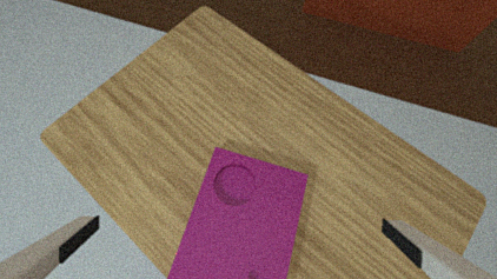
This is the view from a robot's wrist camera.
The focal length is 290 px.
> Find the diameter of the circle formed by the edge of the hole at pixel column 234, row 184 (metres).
0.05 m
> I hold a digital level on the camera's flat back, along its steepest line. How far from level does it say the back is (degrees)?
21°
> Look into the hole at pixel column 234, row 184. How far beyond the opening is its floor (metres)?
0.01 m
